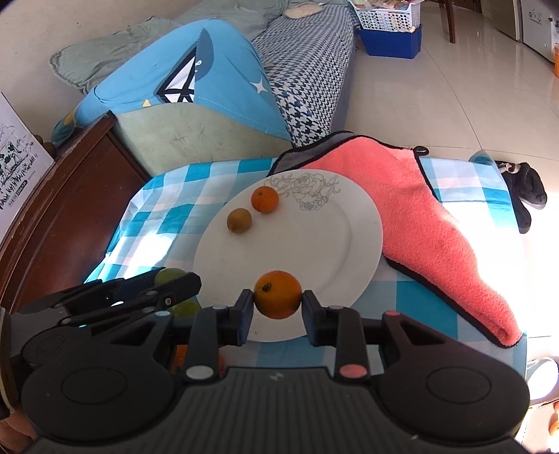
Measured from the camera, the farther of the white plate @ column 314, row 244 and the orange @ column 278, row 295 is the white plate.
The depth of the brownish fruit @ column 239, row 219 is twenty-nine centimetres.
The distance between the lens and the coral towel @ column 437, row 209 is nineteen centimetres.
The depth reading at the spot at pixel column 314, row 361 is nineteen centimetres.
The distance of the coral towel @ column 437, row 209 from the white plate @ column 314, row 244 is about twelve centimetres.
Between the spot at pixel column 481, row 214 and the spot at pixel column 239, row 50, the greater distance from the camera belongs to the spot at pixel column 239, row 50.
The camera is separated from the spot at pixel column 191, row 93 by thirty-two centimetres.
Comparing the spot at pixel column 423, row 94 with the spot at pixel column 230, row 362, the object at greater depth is the spot at pixel column 423, row 94.
